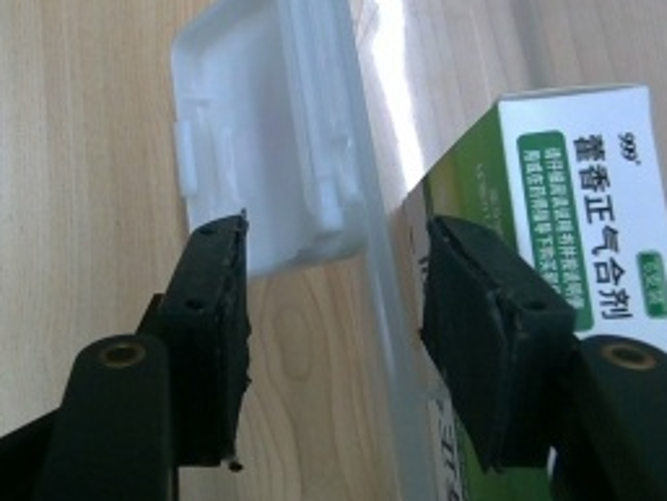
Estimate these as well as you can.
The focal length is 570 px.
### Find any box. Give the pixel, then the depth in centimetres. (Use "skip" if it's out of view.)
(600, 227), 10 cm

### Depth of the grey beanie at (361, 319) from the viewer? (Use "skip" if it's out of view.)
skip

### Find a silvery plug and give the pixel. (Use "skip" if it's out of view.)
skip

